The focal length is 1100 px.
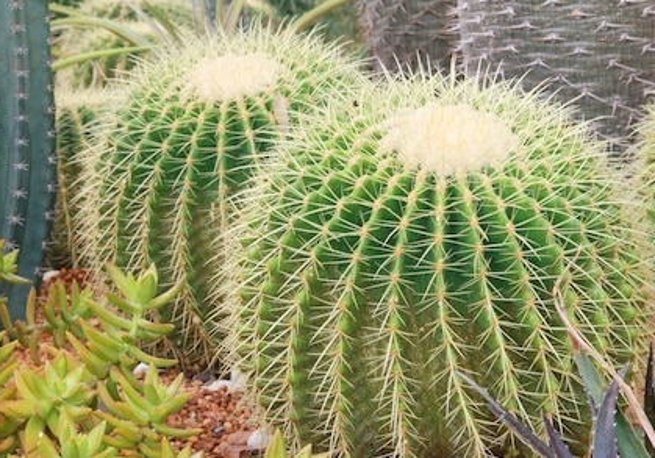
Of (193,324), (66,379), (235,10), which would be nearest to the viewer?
(66,379)

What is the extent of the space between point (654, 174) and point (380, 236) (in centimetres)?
86

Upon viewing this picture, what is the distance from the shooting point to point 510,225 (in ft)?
5.34

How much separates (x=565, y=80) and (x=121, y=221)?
1.10 m

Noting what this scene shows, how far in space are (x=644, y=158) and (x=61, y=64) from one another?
1.49 metres

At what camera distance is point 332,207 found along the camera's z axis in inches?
66.5

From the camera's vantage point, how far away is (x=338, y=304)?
167 centimetres

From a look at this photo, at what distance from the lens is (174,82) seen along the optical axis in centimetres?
231

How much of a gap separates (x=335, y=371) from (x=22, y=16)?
4.28 ft

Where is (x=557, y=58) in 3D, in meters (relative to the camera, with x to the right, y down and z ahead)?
(0.55, -0.41, 2.63)

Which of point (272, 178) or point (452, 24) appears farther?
point (452, 24)

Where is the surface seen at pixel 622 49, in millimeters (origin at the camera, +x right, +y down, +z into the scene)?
(698, -426, 2627)

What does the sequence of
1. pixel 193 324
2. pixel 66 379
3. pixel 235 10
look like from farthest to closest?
pixel 235 10 > pixel 193 324 > pixel 66 379

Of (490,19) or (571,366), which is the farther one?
(490,19)

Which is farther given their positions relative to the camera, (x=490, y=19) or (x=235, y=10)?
(x=235, y=10)

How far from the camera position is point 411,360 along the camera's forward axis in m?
1.70

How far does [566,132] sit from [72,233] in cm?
164

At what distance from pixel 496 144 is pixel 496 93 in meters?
0.31

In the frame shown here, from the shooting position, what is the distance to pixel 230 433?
2.11 metres

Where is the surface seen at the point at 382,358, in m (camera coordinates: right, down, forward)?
(0.08, 0.20, 1.68)

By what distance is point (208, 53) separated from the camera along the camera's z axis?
240 centimetres

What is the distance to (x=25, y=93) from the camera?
2538 mm

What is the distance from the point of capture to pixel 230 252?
2008 mm
